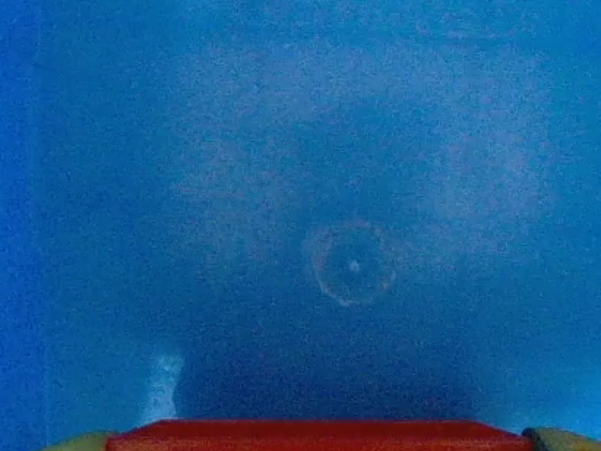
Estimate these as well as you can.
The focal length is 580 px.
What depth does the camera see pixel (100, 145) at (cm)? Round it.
11 centimeters.

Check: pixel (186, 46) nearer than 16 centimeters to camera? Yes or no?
Yes

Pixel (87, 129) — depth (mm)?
That's 112 millimeters.

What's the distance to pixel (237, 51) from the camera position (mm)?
The camera is 109 millimeters from pixel (237, 51).

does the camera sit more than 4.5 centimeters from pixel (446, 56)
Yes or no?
Yes

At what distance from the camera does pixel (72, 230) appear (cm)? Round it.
It's roughly 11 centimeters from the lens.

